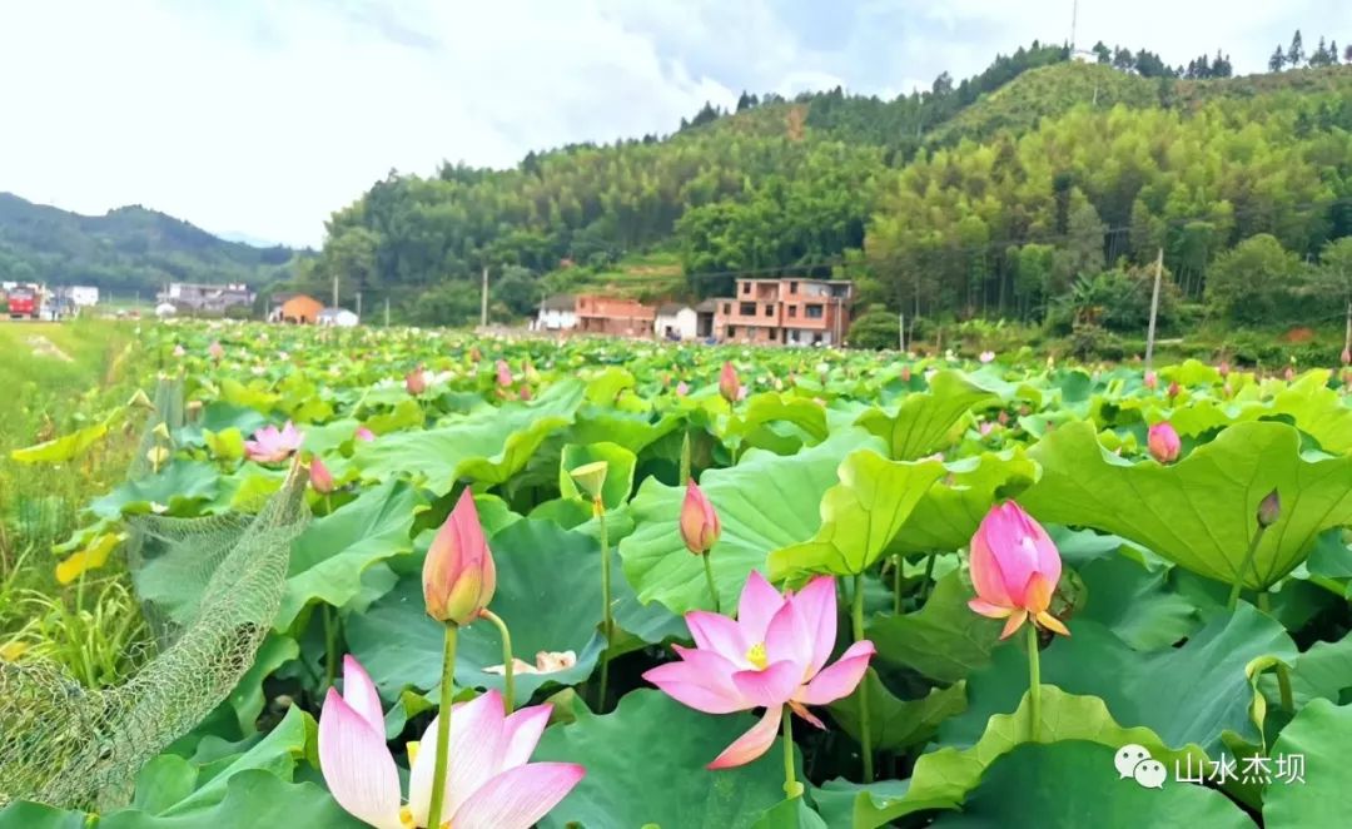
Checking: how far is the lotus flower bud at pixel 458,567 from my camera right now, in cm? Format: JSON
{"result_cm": 102.0}
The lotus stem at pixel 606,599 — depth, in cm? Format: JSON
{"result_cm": 160.4}
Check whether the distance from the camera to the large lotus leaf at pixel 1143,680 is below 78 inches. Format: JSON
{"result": true}
